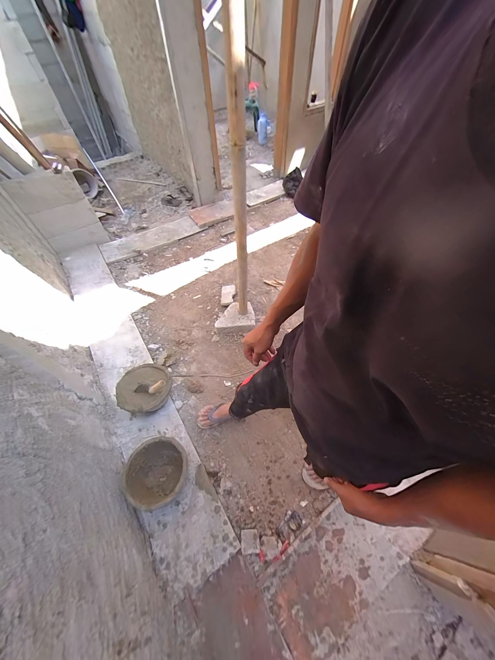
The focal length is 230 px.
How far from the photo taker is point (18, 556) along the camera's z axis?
0.488m

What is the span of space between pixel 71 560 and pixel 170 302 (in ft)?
4.655

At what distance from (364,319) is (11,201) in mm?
2490

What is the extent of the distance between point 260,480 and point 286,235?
1920 mm

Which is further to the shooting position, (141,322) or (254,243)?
(254,243)

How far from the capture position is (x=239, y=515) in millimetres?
1019

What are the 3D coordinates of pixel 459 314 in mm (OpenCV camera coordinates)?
(131, -10, 145)

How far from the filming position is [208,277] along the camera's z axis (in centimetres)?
191.0

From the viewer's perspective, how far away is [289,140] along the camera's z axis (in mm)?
2283

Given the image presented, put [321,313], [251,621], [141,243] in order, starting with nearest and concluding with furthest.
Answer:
[321,313]
[251,621]
[141,243]

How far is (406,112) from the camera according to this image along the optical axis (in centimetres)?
15.2

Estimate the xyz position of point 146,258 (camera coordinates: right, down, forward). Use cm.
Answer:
(-89.0, -62.5, 205.4)

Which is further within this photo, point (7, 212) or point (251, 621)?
point (7, 212)

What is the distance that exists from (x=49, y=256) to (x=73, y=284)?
0.249 meters

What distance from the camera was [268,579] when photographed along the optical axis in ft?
2.968

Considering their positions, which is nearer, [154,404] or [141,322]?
[154,404]

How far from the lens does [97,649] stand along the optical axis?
0.533 meters

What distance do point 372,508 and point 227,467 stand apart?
839mm

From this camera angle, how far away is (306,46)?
1780 mm

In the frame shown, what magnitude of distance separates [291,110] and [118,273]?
82.03 inches

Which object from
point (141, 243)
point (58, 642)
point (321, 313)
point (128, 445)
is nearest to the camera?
point (321, 313)

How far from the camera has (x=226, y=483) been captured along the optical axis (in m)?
1.093

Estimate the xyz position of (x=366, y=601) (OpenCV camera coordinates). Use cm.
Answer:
(44.4, 101.4, 87.2)
